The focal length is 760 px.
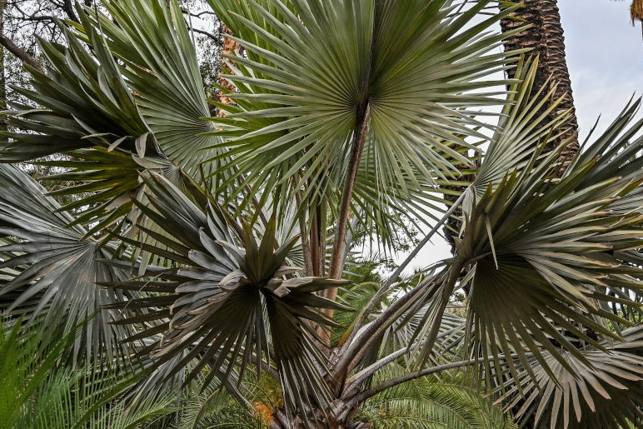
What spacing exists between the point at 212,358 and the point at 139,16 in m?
2.19

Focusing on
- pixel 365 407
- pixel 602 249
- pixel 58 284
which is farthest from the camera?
pixel 365 407

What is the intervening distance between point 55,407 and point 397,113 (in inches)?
93.9

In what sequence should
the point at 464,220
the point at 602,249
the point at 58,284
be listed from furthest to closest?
1. the point at 58,284
2. the point at 464,220
3. the point at 602,249

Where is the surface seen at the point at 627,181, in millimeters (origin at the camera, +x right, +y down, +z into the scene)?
(1609, -175, 3971)

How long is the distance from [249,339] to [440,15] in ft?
5.91

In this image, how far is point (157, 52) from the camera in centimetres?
468

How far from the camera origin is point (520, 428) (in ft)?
16.9

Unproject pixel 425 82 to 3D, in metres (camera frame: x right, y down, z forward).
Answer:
(0.54, -0.68, 3.95)

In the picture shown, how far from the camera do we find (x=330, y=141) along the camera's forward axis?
407 cm

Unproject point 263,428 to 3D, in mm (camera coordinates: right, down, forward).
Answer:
(-695, 2571, 9031)

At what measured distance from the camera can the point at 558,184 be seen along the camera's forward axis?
3.40m

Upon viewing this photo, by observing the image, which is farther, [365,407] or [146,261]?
[365,407]

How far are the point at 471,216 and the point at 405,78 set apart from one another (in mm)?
866

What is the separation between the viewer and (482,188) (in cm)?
529

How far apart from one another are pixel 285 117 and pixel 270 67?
0.75 m

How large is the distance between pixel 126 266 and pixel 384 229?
150 centimetres

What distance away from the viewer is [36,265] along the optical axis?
4360 mm

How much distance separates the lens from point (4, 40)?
1498 cm

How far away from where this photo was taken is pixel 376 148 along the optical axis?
13.8ft

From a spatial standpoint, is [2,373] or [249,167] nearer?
[2,373]

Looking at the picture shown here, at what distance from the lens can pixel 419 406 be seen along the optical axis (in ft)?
35.0

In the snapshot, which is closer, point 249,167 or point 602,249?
point 602,249
